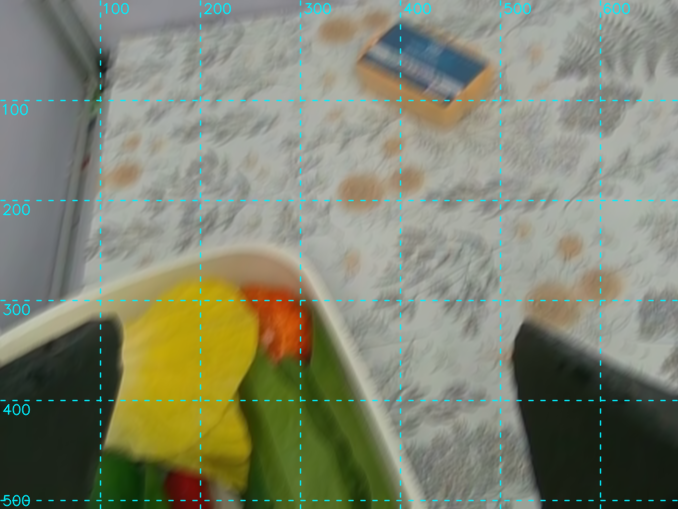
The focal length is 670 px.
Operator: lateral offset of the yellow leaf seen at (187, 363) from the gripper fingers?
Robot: 3.2 inches to the left.
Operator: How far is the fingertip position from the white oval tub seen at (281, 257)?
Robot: 12.3 inches.
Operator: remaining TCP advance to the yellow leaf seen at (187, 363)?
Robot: 5.0 inches.
